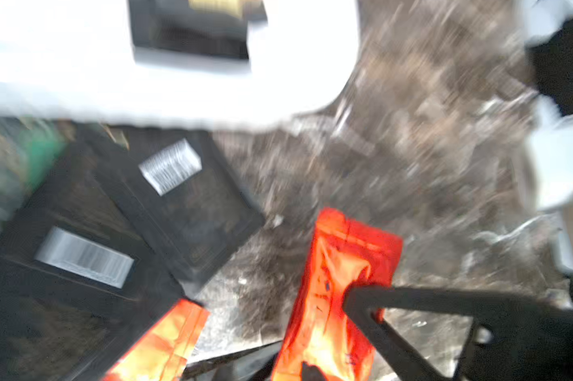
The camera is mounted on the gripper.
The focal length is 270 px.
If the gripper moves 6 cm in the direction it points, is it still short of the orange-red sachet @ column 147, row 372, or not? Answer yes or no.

No.

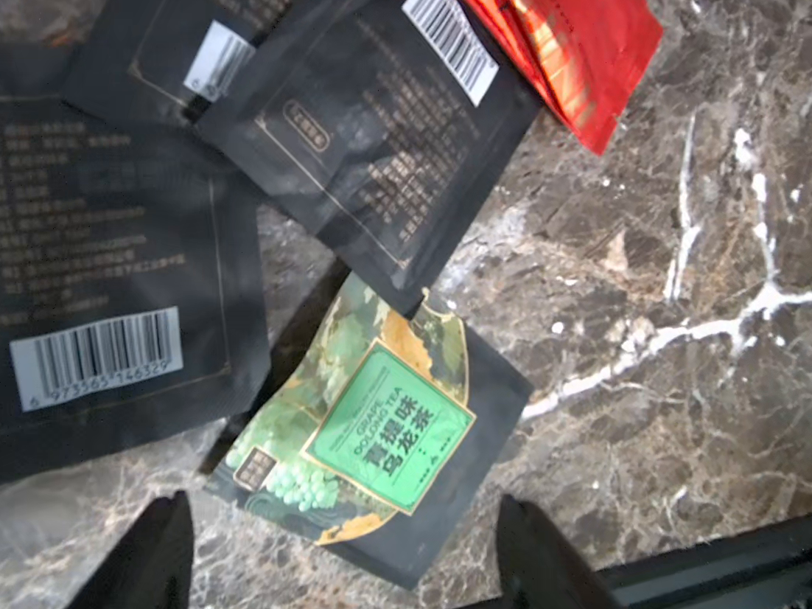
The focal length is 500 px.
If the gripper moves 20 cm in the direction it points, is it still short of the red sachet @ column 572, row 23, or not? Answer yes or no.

No.

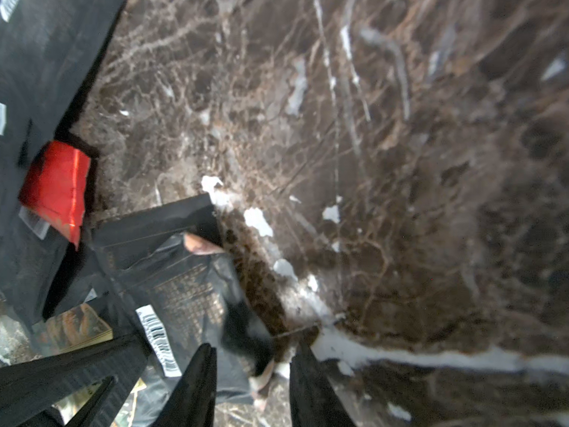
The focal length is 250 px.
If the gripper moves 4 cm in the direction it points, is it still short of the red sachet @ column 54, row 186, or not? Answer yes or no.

Yes.

